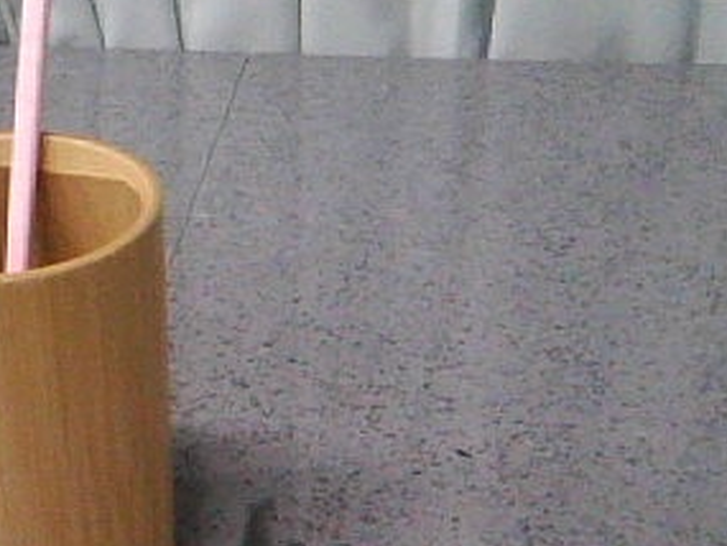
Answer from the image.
Given the pale pink chopstick seen at (34, 24) and the spot at pixel (409, 427), return the one farther from the camera.
Answer:
spot at pixel (409, 427)
Is the separation between the yellow-brown bamboo cylinder seen at (6, 406) and the camera under 70 cm?
Answer:
Yep.
What is the Euclidean distance between the pale pink chopstick seen at (34, 24) and the yellow-brown bamboo cylinder seen at (6, 406)? [centimeters]
Answer:
10.1
Report the depth difference of the spot at pixel (251, 473) with respect to the spot at pixel (14, 258). [centimeters]
Answer:
8.8
Depth to the spot at pixel (445, 256), please. [centimeters]
Answer:
54.6
